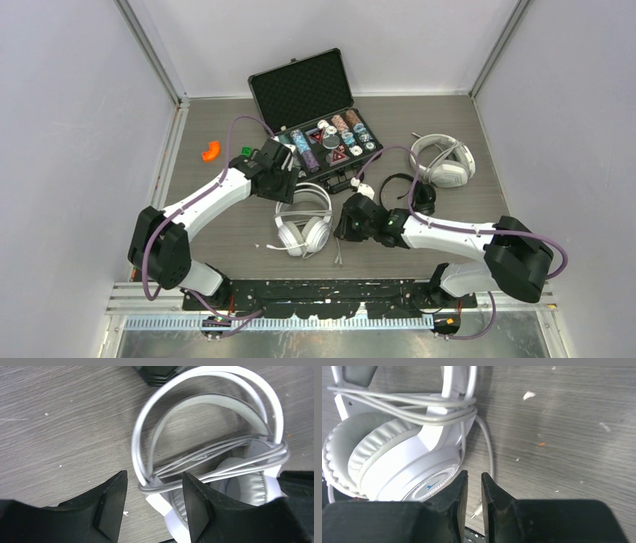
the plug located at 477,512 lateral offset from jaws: right 4mm
